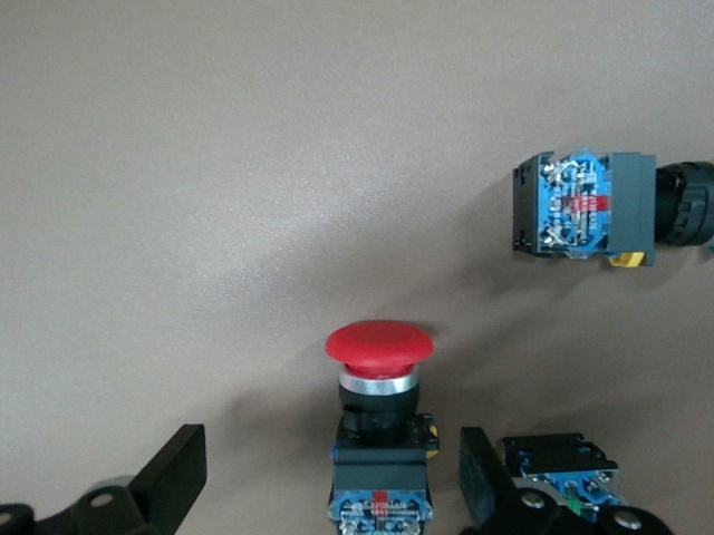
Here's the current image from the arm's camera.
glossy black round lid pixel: not in view
sensor-to-red-capped button distance: 0.150 metres
